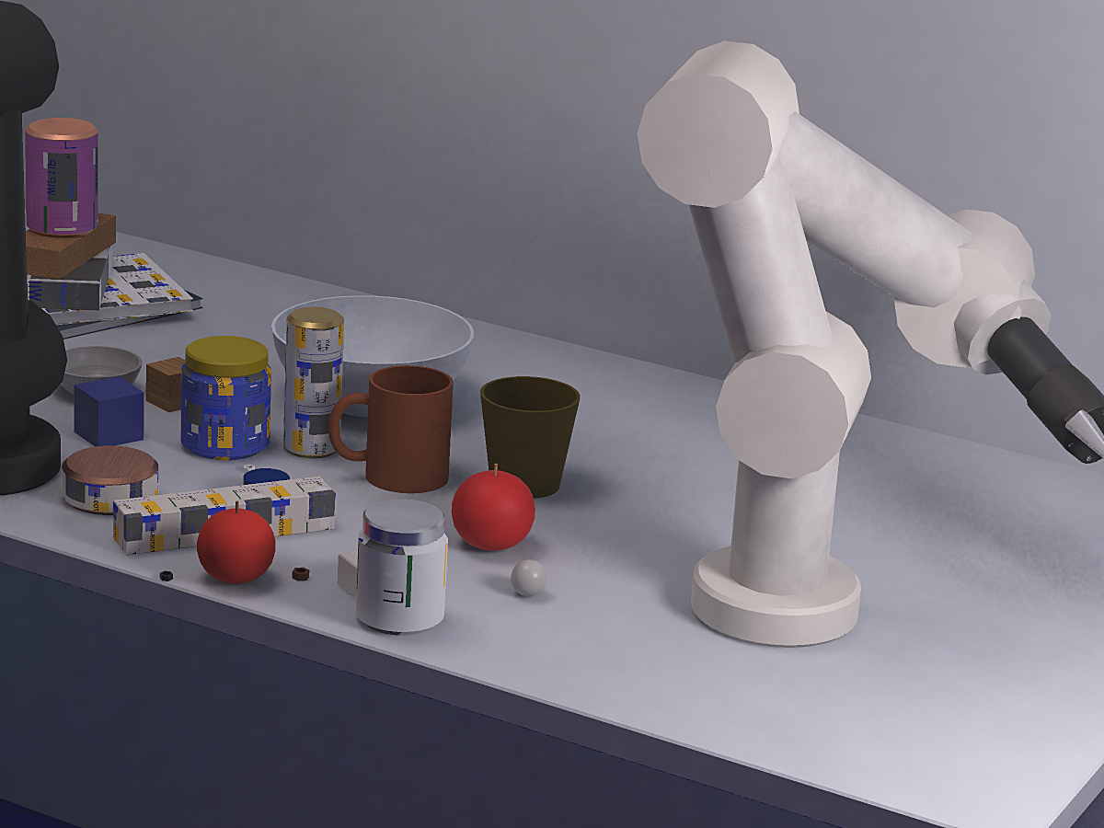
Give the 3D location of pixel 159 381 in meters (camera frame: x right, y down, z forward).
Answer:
(-0.378, -0.031, 2.763)

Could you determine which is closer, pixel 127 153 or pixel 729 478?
pixel 729 478

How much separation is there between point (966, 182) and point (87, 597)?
1.279 meters

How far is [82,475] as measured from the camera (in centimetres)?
251.7

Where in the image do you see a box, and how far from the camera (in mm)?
(196, 507), 2463 mm

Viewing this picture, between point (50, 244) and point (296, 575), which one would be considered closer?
point (296, 575)

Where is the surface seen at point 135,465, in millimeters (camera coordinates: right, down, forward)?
(-369, 45, 2545)

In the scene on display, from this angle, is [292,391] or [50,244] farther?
[50,244]

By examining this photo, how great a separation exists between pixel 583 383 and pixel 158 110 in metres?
0.632

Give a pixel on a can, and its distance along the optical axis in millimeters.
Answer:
(108, 477), 2514 millimeters

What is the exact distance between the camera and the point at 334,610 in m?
2.370

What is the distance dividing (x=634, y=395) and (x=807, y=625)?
582 millimetres

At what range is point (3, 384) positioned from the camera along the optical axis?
8.239ft

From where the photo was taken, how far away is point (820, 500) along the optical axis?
2345 millimetres

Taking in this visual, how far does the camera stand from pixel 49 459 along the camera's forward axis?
2.573m

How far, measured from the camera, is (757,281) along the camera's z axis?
7.472 ft

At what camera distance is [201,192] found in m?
3.199

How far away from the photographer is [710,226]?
89.68 inches

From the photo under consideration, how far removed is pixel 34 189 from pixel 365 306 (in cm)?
37.3
